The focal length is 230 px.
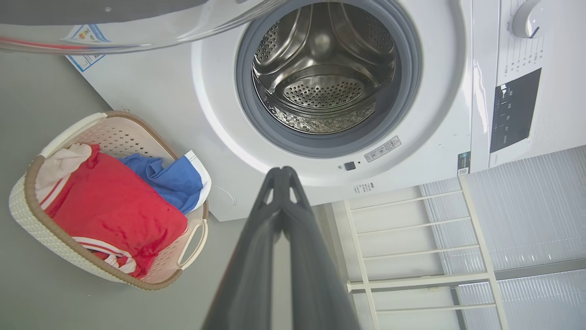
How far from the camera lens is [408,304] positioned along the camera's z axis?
1.811 m

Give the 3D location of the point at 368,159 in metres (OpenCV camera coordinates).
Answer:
(0.182, 0.002, 0.528)

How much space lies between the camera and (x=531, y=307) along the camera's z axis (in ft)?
5.056

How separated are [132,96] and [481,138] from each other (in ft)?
2.402

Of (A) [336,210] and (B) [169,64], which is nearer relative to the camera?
(B) [169,64]

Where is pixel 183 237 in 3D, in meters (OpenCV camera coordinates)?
(-0.233, 0.171, 0.488)

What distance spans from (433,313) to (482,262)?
0.551 m

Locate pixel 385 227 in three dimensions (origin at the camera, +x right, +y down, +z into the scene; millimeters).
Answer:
(823, 594, 1940)

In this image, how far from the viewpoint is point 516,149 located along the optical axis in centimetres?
46.4

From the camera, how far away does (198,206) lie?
50.0cm

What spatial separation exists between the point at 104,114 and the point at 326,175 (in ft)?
1.514

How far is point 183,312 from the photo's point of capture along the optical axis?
568mm

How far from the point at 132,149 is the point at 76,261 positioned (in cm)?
22.1

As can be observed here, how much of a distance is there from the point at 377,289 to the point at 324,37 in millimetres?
2042

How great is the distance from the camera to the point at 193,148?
544 mm

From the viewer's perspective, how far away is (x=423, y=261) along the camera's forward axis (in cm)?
182.8

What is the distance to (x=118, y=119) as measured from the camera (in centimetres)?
40.4

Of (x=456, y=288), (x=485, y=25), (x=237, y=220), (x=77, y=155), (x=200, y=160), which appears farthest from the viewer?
(x=456, y=288)

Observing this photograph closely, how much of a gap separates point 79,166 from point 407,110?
2.075 ft

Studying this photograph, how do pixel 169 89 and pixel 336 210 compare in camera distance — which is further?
pixel 336 210

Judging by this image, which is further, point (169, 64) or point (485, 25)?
point (169, 64)

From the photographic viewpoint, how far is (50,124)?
0.408 meters

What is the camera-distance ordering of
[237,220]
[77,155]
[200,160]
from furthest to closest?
[237,220]
[200,160]
[77,155]
